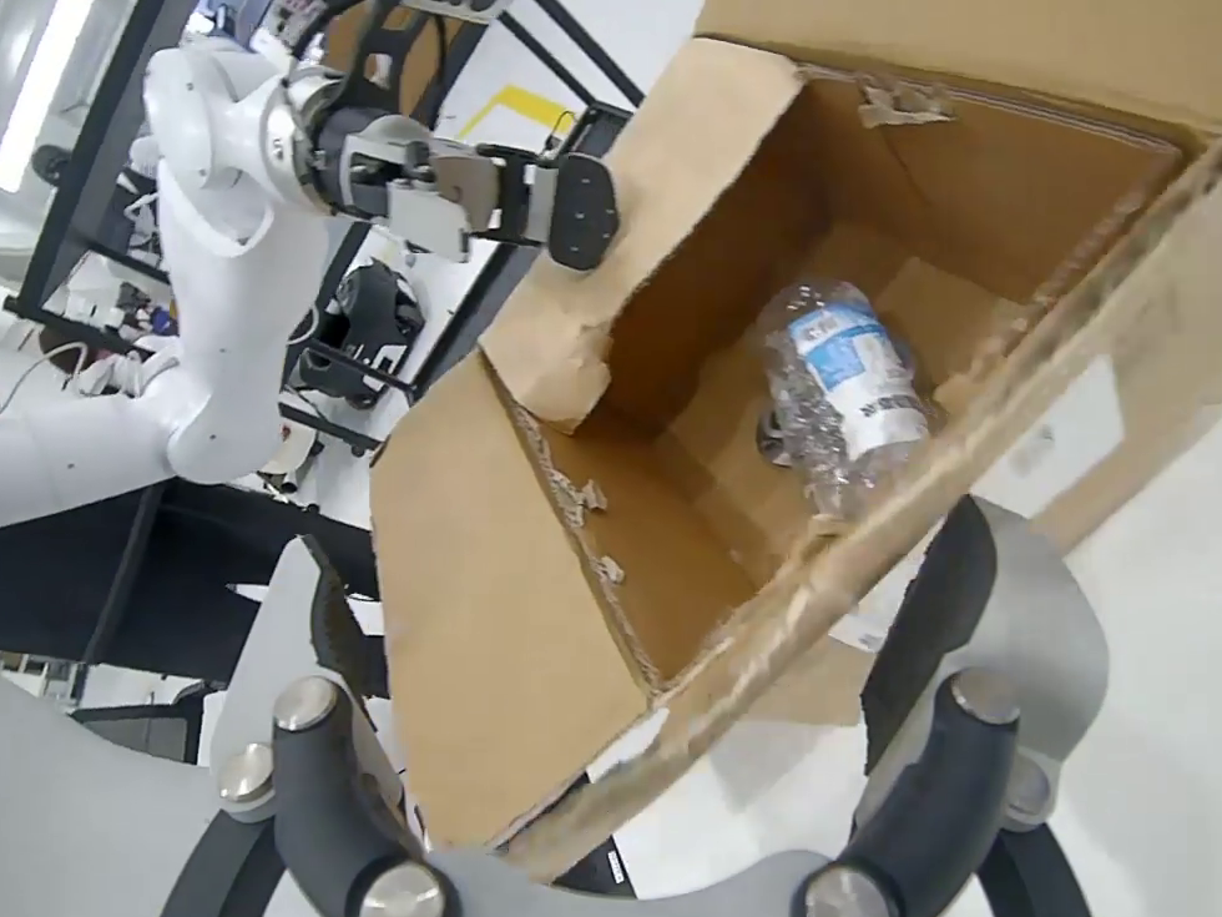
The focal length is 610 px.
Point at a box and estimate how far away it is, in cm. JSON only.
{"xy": [970, 74], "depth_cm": 20.0}
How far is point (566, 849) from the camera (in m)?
0.226
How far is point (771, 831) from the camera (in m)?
0.348
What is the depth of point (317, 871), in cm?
6.2
